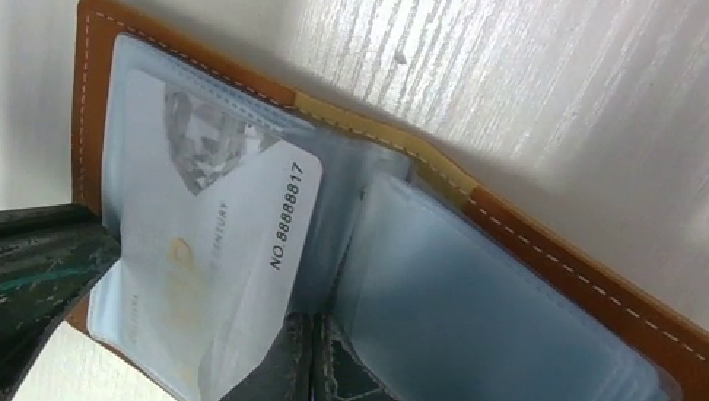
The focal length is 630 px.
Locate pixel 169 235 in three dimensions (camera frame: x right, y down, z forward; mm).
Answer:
(-45, 9, 151)

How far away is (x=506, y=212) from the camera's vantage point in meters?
0.126

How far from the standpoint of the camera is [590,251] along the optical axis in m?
0.123

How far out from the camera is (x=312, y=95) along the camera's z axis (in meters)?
0.136

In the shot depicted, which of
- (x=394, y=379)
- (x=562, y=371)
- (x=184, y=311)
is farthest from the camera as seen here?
(x=184, y=311)

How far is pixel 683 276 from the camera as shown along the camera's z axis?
118 millimetres

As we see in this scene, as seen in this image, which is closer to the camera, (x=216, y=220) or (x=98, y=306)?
(x=216, y=220)

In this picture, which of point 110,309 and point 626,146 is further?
point 110,309

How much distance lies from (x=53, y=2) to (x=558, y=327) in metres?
0.138

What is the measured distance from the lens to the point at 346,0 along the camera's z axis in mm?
127

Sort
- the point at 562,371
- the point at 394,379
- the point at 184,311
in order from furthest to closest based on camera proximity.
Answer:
the point at 184,311, the point at 394,379, the point at 562,371

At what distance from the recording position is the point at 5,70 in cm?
16.9

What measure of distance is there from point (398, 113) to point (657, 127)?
47mm

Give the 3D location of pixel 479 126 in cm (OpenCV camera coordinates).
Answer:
(2.4, -1.4, 12.4)

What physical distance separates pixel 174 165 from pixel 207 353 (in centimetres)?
4.9

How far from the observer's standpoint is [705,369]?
0.120 meters

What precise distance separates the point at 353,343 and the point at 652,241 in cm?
6.3

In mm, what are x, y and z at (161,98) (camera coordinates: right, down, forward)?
(-43, -22, 139)

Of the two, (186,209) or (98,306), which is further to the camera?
(98,306)

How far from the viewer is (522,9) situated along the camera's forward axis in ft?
0.377

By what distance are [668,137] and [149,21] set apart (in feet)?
0.359

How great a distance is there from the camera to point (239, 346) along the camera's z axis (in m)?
0.150

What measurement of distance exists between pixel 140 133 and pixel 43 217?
3.5 centimetres
